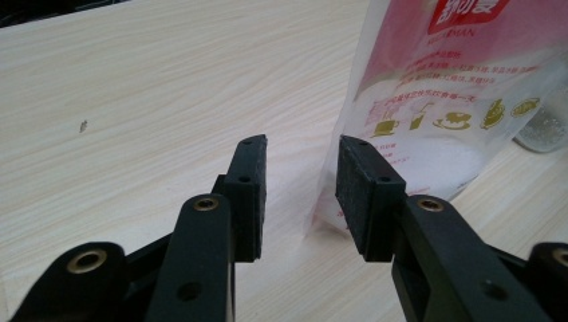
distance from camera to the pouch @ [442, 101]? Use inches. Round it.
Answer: Depth: 5 inches.
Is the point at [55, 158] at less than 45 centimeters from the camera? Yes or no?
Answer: yes
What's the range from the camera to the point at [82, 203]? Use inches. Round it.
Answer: 9 inches.
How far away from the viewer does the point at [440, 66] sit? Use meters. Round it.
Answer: The point at [440, 66] sits about 0.11 meters away.
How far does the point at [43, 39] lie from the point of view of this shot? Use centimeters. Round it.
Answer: Approximately 35 centimeters.
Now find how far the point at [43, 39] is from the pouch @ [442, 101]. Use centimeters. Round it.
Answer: They're about 44 centimeters apart.
